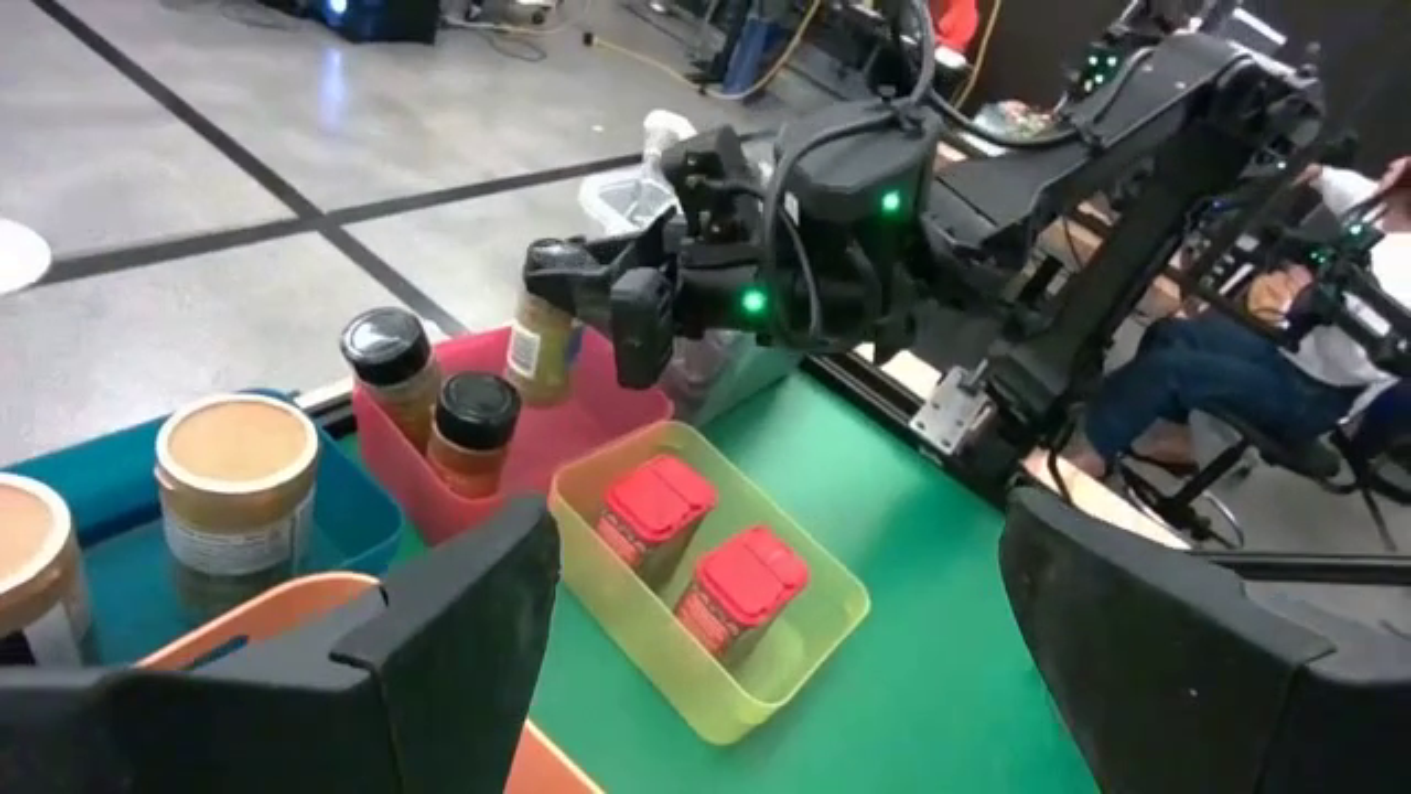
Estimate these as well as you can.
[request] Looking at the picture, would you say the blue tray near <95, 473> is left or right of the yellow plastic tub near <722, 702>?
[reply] Left
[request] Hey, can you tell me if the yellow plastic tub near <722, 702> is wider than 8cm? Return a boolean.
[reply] True
